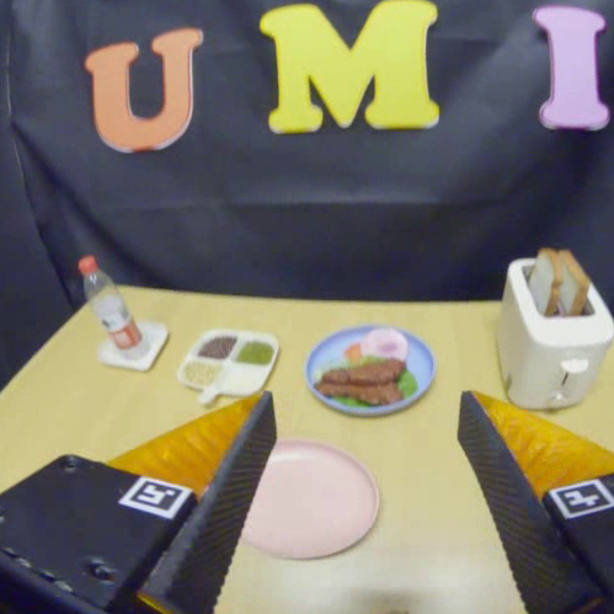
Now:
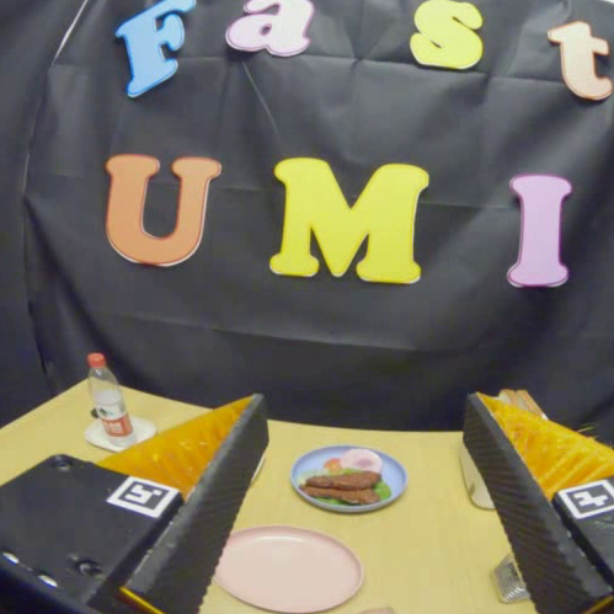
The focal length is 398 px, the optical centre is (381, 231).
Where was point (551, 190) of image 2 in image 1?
[582, 24]
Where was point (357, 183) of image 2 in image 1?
[354, 24]
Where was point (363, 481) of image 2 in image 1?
[385, 373]
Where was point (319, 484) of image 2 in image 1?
[335, 379]
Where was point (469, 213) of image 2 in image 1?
[488, 47]
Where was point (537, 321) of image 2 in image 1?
[577, 169]
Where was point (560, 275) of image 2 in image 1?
[600, 116]
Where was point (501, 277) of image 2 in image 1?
[532, 116]
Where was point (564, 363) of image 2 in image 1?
[608, 223]
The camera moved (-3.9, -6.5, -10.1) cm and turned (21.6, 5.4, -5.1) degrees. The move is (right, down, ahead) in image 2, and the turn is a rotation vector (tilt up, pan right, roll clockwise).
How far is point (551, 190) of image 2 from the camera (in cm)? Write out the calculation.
Same point in image 1: (582, 24)
Lens distortion: too large to triangulate
Depth ≈ 92.3 cm
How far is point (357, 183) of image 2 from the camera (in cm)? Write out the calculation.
Same point in image 1: (354, 24)
Lens distortion: too large to triangulate
Depth ≈ 91.4 cm
